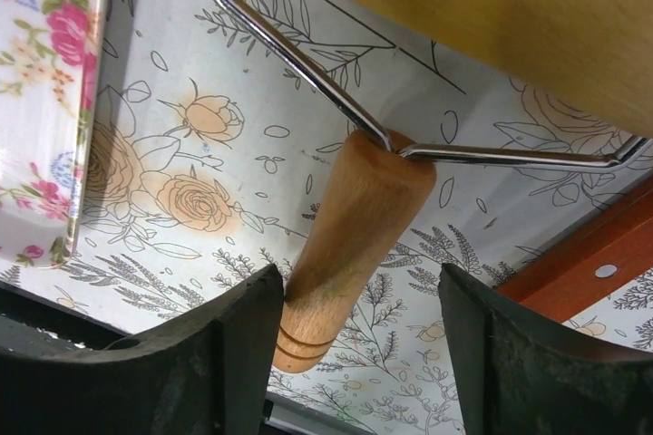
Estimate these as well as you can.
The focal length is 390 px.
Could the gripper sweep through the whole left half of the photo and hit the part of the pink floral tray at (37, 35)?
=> Yes
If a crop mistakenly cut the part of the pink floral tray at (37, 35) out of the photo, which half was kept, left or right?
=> Right
